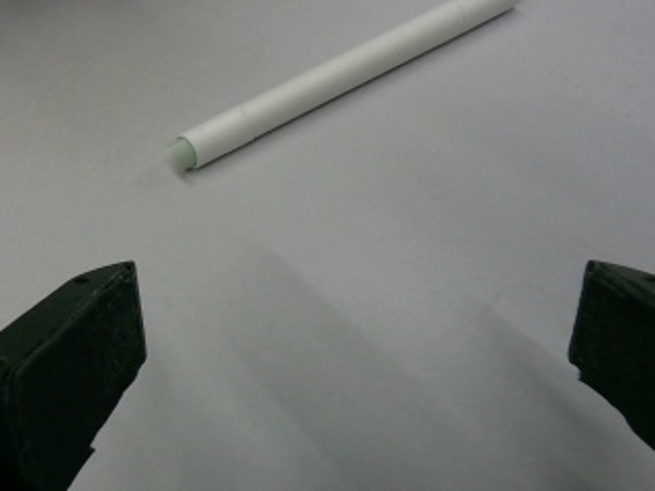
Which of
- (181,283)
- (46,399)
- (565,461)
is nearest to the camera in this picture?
(46,399)

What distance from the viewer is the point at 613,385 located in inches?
3.14

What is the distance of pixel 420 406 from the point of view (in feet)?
0.364

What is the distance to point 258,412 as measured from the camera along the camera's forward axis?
0.114 m

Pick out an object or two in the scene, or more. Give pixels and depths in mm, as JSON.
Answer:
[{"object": "white pen", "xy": [332, 76], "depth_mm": 155}]

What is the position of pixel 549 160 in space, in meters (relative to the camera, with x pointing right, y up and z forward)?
(0.070, 0.027, 0.142)

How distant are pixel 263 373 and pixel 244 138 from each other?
0.079 meters

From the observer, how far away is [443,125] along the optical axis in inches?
5.99

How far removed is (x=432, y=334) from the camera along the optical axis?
119 millimetres

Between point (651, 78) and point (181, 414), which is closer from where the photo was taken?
point (181, 414)

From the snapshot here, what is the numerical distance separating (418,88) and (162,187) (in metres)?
0.097

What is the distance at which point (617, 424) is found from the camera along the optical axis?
4.14 inches

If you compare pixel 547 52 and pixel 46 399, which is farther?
pixel 547 52

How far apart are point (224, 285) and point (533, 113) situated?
0.116 meters

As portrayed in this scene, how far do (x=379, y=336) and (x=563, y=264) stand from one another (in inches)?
2.18

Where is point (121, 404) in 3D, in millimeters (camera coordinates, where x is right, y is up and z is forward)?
(-55, -42, 117)

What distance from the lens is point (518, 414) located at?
108mm

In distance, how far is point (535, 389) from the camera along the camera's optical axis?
0.362 ft
